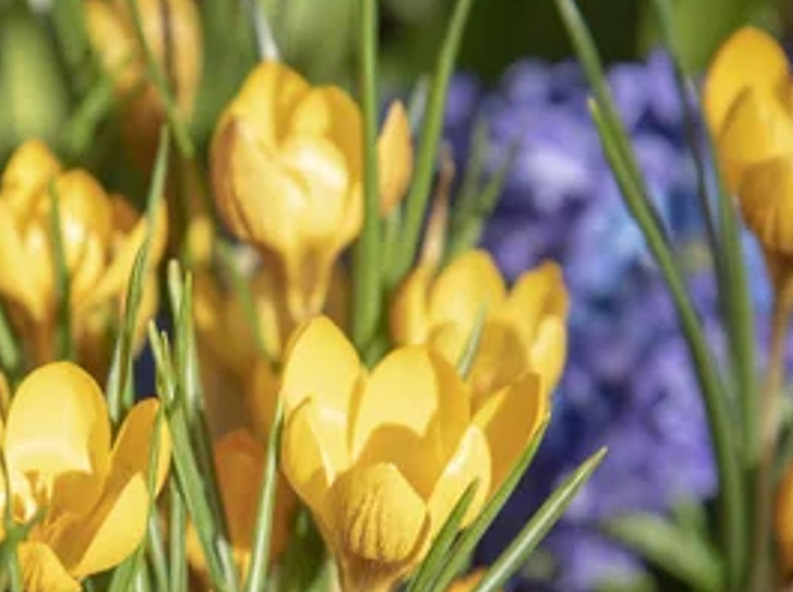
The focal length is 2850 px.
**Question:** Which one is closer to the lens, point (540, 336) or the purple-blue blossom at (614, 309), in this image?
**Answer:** point (540, 336)

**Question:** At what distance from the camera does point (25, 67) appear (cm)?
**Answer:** 65.4 cm

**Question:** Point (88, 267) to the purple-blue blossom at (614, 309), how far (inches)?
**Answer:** 7.6 in

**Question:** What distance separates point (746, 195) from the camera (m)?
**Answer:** 0.462 m

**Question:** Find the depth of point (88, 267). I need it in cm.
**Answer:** 46.9 cm

